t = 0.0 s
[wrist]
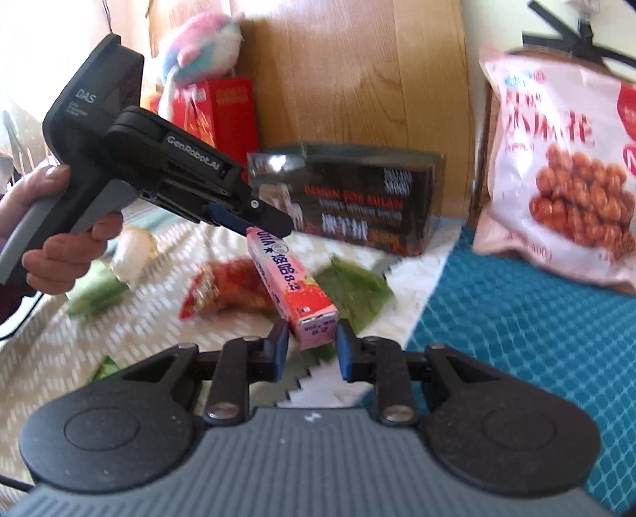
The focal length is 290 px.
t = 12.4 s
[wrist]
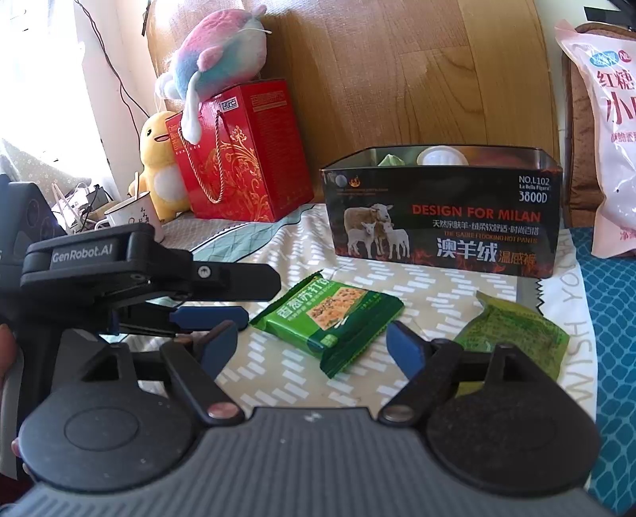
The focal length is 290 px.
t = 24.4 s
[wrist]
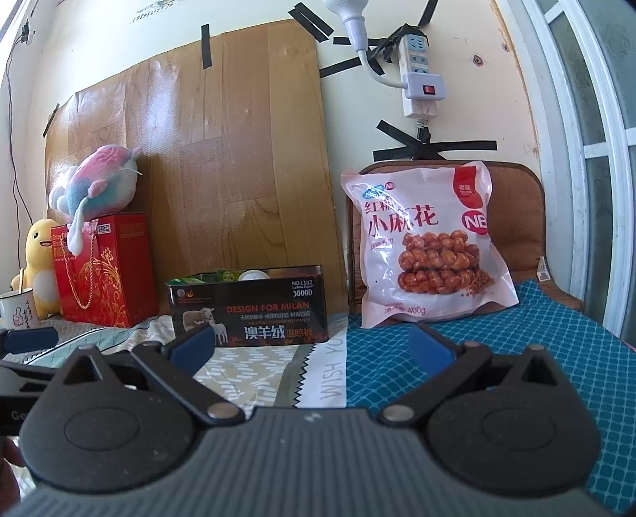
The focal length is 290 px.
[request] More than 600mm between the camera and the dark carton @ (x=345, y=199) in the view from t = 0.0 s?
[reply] No.
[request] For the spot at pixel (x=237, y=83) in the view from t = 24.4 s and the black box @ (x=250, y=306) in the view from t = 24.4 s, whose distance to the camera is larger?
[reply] spot at pixel (x=237, y=83) in the view from t = 24.4 s
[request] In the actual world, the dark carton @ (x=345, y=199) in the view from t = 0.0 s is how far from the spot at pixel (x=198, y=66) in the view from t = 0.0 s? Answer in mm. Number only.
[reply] 332
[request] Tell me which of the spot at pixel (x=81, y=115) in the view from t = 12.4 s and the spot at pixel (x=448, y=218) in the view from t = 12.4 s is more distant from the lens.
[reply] spot at pixel (x=81, y=115) in the view from t = 12.4 s
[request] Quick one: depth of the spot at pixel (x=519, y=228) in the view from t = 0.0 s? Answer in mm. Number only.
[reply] 221
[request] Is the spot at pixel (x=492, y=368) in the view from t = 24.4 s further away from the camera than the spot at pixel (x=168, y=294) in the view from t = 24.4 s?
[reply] No.
